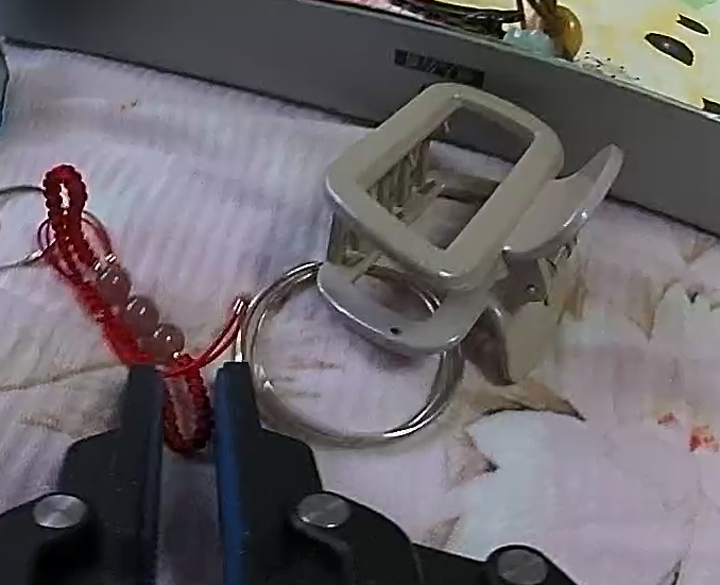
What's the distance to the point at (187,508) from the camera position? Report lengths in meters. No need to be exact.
0.11 meters.
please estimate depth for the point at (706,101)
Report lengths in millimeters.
211 millimeters.
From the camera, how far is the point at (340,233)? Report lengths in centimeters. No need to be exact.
13 centimeters.
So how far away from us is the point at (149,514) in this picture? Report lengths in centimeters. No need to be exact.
8 centimeters.
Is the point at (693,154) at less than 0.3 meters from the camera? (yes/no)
Yes.
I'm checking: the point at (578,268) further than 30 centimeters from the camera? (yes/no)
No.
